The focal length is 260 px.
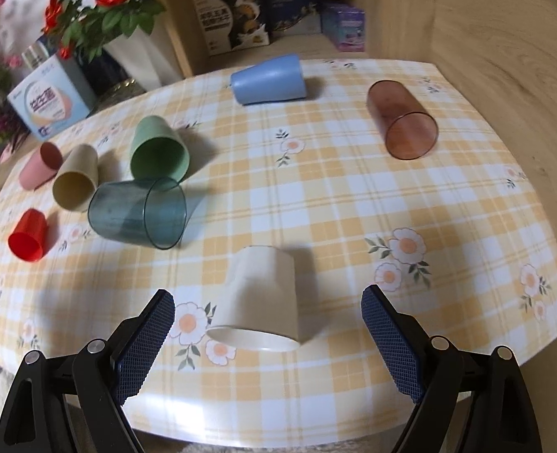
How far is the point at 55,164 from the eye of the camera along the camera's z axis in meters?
0.355

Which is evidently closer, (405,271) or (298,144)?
(405,271)

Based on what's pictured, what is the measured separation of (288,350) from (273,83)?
0.329 meters

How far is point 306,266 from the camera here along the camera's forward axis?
22.3 centimetres

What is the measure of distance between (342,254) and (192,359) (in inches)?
6.28

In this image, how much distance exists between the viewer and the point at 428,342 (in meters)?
0.070

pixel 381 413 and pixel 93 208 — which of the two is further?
pixel 93 208

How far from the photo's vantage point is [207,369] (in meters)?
0.182

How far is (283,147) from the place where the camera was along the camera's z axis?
0.305m

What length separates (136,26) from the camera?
0.296m

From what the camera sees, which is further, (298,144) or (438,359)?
(298,144)

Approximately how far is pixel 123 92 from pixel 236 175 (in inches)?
23.22

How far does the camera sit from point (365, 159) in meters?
0.281

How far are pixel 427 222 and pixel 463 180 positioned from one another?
0.095 m

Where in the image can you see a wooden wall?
(519, 32)

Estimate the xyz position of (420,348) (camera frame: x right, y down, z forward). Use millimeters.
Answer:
(47, 40, 68)

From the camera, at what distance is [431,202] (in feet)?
0.794

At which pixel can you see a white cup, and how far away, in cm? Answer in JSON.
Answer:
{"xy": [259, 298], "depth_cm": 15.7}

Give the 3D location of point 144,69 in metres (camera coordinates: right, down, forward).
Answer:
(-0.289, -0.345, 0.429)
